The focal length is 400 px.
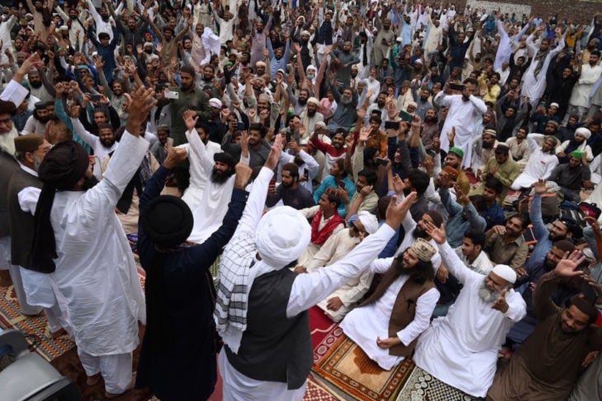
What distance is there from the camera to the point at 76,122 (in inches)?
179

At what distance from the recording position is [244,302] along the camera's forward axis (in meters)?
1.72

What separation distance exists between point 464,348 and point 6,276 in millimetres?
3968

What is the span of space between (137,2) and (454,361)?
497 inches

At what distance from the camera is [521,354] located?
2934 mm

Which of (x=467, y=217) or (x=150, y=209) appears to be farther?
(x=467, y=217)

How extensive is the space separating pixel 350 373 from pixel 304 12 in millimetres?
13695

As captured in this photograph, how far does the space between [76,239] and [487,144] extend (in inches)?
230

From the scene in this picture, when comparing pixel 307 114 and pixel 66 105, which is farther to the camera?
pixel 307 114

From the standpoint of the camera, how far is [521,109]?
7899 mm

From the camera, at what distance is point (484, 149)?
6.68 metres

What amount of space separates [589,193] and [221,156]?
5.89 m

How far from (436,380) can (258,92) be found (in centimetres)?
539

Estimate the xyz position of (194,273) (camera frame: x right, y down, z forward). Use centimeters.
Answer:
(-49, 34, 186)

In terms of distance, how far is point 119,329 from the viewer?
7.88 ft

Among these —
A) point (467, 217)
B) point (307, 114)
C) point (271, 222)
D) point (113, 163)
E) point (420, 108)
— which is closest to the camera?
point (271, 222)

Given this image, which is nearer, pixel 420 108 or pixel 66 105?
pixel 66 105

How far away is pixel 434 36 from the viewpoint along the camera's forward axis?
12.8 metres

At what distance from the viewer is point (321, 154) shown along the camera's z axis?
5.52 metres

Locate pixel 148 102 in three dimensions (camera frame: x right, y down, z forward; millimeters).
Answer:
(-714, -458, 1884)

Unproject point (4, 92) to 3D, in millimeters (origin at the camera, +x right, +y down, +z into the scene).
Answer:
(-2423, -883, 3302)

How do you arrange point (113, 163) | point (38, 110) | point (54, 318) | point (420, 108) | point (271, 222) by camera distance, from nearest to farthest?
point (271, 222) → point (113, 163) → point (54, 318) → point (38, 110) → point (420, 108)

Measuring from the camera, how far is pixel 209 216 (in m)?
4.52
